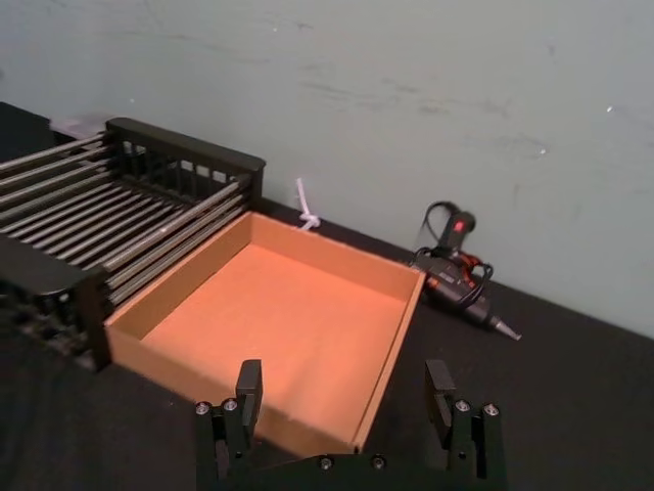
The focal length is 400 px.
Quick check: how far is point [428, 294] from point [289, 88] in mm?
285 millimetres
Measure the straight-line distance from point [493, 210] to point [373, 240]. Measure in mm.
143 millimetres
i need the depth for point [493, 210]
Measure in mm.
444 millimetres
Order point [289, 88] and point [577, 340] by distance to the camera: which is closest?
point [577, 340]
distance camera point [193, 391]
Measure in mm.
279 millimetres
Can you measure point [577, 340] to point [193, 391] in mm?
366 millimetres
